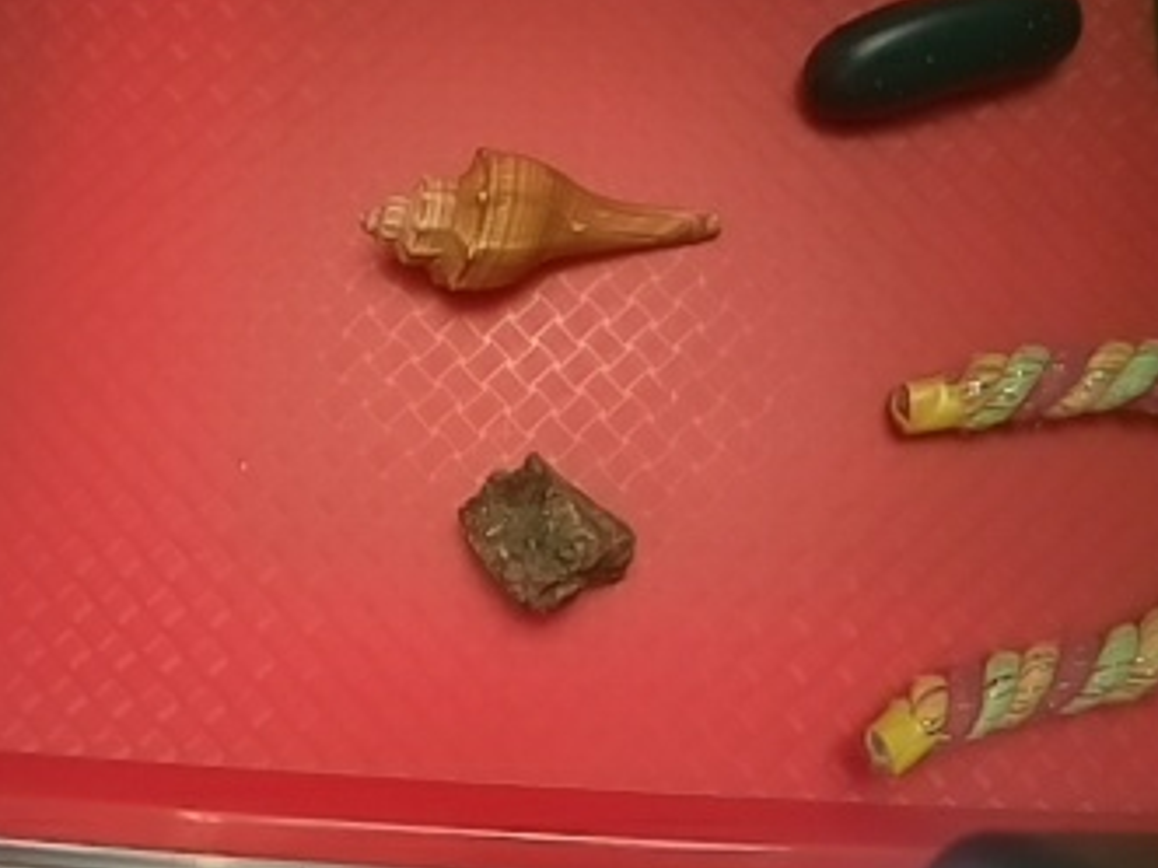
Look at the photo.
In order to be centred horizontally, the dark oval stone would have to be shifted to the left.
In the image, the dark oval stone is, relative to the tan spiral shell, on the right.
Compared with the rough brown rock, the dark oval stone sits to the right in the photo.
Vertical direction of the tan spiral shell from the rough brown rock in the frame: up
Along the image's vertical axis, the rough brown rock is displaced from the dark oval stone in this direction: down.
